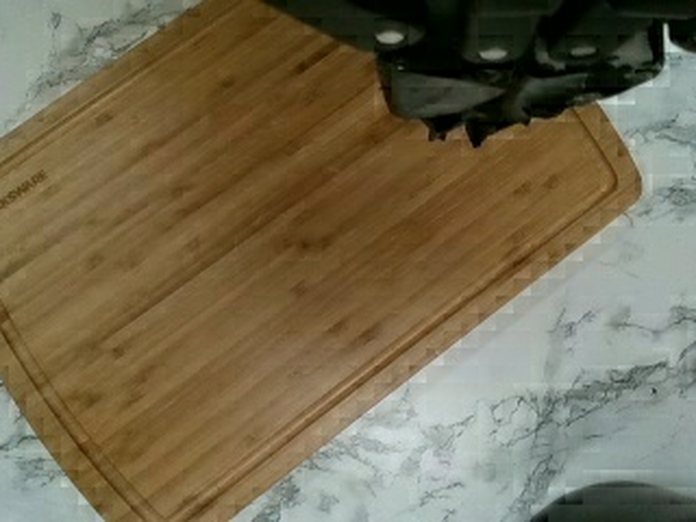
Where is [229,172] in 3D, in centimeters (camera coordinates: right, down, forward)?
(-8.0, -5.9, 45.0)

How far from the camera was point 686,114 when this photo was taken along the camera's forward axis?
1.551 feet

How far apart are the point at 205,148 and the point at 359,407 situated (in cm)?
20.0

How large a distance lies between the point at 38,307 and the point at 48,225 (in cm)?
5.5

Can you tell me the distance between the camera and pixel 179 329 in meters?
0.431

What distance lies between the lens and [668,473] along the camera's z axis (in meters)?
0.431

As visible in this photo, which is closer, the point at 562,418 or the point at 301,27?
the point at 562,418

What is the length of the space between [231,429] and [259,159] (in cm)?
17.7

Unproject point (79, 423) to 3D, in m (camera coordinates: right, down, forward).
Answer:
(-0.168, 0.101, 0.421)

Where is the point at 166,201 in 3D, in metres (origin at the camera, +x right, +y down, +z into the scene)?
(-0.121, -0.040, 0.447)

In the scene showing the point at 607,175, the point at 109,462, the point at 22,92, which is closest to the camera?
the point at 109,462

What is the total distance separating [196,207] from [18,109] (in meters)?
0.157

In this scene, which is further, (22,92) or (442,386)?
(22,92)

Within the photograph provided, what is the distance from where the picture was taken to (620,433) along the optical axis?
0.434 meters

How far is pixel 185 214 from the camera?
44.5 cm

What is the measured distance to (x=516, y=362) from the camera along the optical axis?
44.1 cm

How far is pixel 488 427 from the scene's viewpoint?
17.10 inches

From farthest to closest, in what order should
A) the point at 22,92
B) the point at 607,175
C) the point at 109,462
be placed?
the point at 22,92 → the point at 607,175 → the point at 109,462

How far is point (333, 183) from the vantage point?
0.447 meters

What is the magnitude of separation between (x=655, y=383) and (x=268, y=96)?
1.048 ft

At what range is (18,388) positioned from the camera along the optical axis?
0.426m

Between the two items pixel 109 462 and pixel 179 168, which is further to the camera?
pixel 179 168

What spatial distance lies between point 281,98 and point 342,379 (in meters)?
0.194
